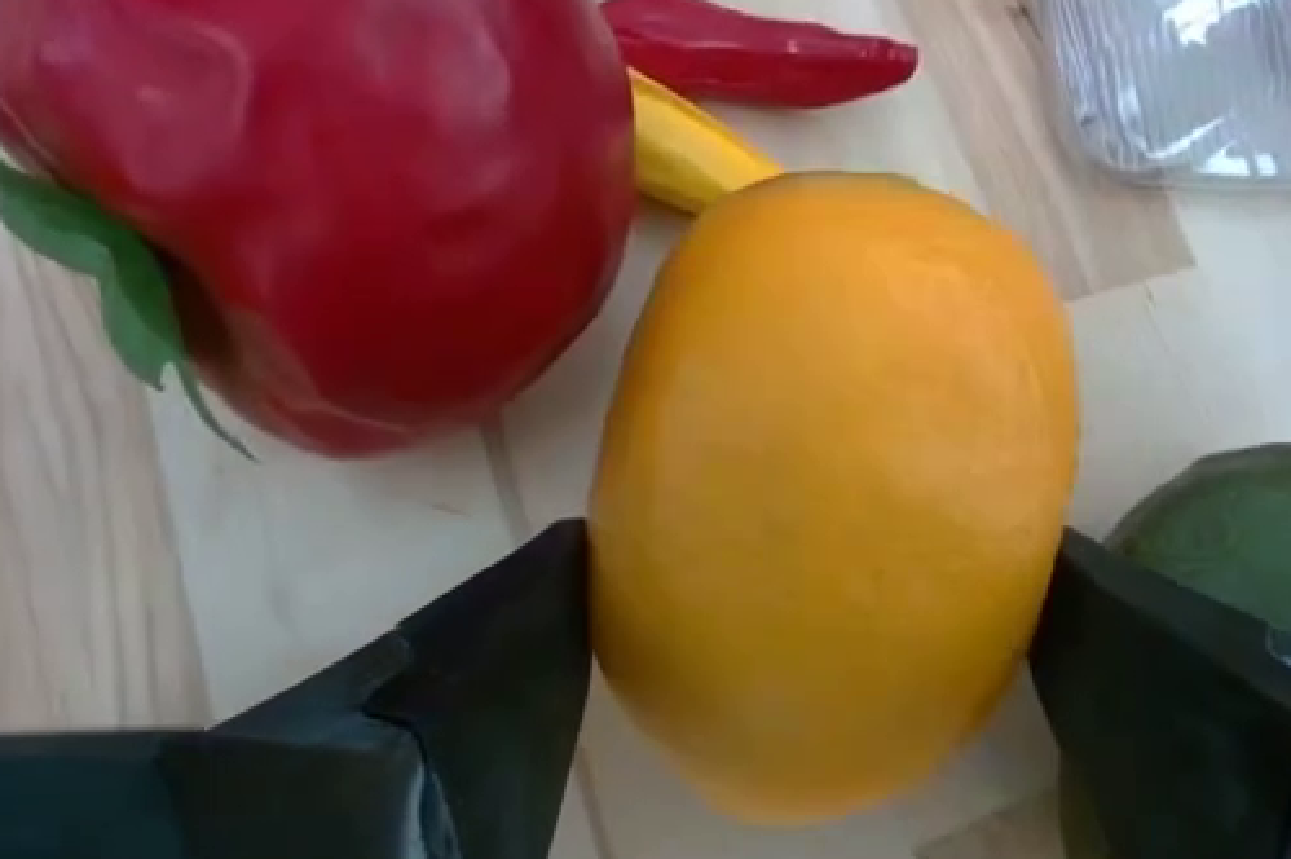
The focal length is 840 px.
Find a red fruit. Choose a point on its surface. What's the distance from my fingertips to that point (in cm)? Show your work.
Where the fingertips would meet: pixel (807, 567), depth ≈ 11.0 cm
Red fruit: pixel (306, 179), depth ≈ 7.4 cm
Forward = object depth − fingertip depth = 7.4 − 11.0 = -3.6 cm
Right of the fingertips ≈ -4.8 cm
Down from the fingertips ≈ -4.0 cm
Distance = √(forward² + right² + down²) = √((-3.6)² + (-4.8)² + (-4.0)²) = 7.2 cm
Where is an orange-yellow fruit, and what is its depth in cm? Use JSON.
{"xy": [829, 487], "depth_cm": 8.1}
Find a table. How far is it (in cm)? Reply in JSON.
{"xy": [50, 591], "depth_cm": 11.3}
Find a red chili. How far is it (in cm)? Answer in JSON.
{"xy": [761, 50], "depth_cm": 13.9}
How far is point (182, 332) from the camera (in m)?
0.08
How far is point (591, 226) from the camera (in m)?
0.09
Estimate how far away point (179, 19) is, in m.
0.07
